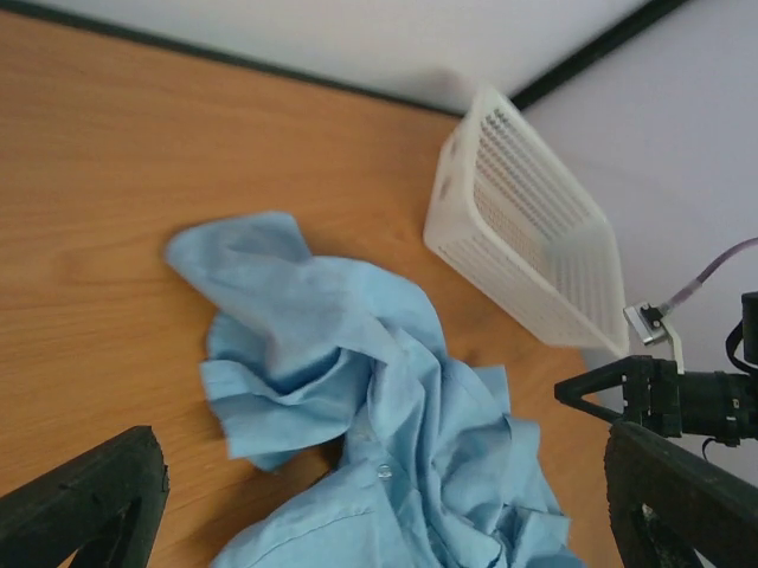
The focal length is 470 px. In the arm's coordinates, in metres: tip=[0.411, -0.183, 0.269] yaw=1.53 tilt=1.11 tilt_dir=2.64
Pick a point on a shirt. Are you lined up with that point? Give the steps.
Shirt: pixel (391, 414)
Spot straight below the gripper: (88, 504)
Offset right in the image: about 0.168 m
Offset up in the image: about 0.064 m
Image right, in the arm's axes = (cos(yaw), sin(yaw)) = (cos(1.53), sin(1.53)) = (0.041, 0.999)
Image up, in the arm's axes = (-sin(yaw), cos(yaw)) = (-0.999, 0.041)
Move = offset right * image right + offset up * image up = 0.168 * (0.041, 0.999) + 0.064 * (-0.999, 0.041) = (-0.057, 0.170) m
New position = tip + move = (0.411, -0.183) + (-0.057, 0.170) = (0.354, -0.013) m
Length of the move = sqrt((-0.057)^2 + 0.170^2) = 0.179 m
Lined up (within 0.02 m)? 0.179 >= 0.02, so no
